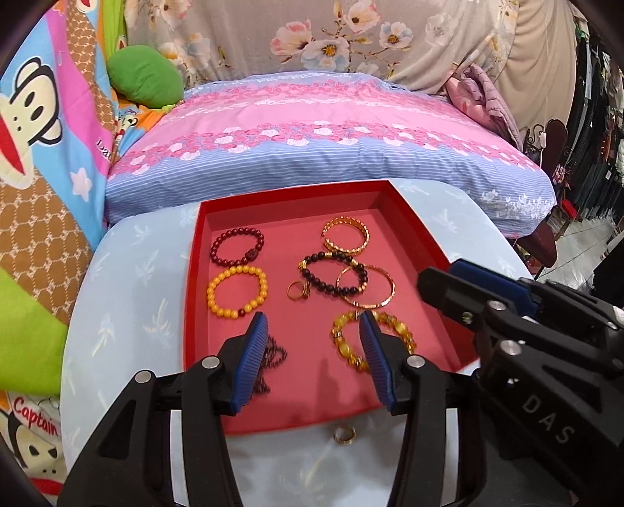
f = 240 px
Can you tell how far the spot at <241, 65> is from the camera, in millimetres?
The depth is 770 millimetres.
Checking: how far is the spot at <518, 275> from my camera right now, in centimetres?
Somewhere near 25.3 centimetres.
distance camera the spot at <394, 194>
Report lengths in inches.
Somewhere near 11.1 inches.
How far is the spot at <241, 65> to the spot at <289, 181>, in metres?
Straight line: 0.835 metres.
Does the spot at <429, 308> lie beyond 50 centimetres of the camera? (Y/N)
N
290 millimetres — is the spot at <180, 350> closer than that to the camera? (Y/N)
Y
